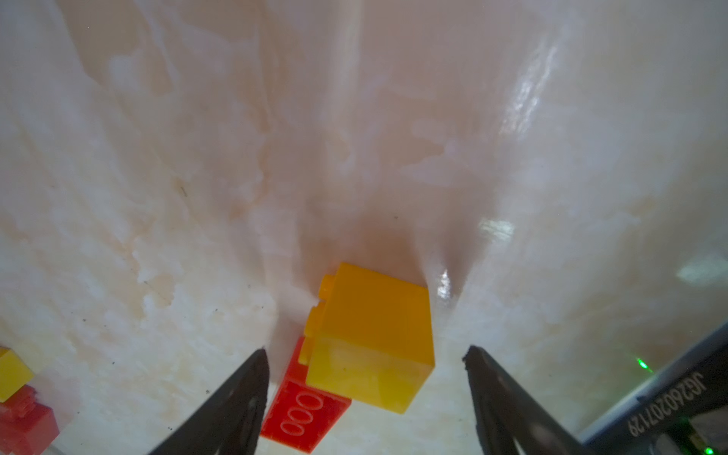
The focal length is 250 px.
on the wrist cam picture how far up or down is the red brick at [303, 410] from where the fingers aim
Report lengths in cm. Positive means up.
-4
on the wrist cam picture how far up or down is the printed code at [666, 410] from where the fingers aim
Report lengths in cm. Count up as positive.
-3
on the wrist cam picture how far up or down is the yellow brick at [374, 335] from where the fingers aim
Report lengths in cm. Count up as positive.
2
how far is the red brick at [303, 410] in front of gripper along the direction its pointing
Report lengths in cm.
1
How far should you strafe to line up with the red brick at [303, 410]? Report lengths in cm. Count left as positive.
3
